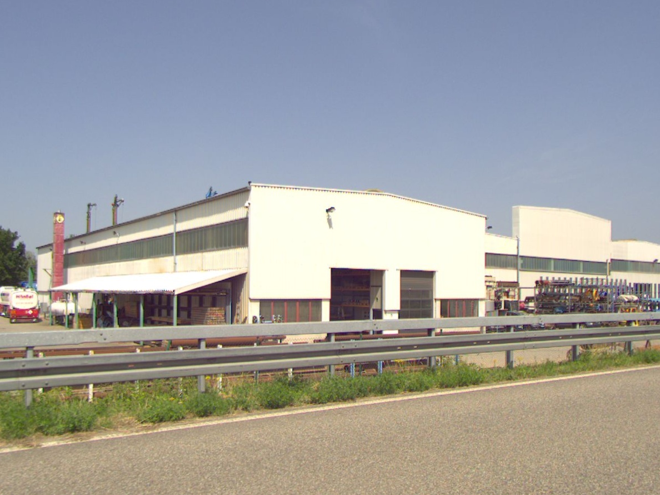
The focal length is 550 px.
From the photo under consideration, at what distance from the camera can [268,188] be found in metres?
29.6

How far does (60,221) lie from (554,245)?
5529 centimetres

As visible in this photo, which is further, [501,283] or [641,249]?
[641,249]

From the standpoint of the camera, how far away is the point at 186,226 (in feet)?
113

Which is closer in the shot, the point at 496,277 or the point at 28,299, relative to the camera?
the point at 28,299

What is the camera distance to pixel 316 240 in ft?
104

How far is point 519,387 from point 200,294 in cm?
2567

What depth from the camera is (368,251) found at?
34251mm

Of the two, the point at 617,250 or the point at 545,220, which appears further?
the point at 617,250

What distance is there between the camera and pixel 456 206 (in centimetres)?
4013

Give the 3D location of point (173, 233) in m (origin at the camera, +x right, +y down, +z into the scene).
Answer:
(-10.49, -0.92, 35.81)

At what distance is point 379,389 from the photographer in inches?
275

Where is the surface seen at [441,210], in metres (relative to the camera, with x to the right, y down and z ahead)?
(7.59, -2.40, 39.01)

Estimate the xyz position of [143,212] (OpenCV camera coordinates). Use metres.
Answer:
(-14.04, -2.55, 40.11)

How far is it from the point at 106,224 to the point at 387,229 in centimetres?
2609

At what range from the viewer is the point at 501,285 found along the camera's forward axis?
5894 centimetres

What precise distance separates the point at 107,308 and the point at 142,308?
14.2 ft

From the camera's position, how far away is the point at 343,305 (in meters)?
39.7

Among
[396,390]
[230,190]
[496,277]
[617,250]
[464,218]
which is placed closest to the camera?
[396,390]

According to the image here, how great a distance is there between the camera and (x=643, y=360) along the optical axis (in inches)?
412

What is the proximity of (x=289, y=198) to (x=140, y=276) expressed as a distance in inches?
416

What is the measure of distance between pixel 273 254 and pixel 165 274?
6791 mm

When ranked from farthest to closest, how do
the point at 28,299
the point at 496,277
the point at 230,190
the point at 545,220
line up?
the point at 545,220, the point at 496,277, the point at 28,299, the point at 230,190
